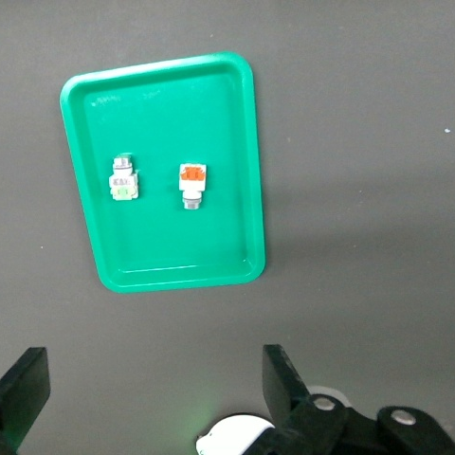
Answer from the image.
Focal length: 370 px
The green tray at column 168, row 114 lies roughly 43.1 cm from the fingertips.
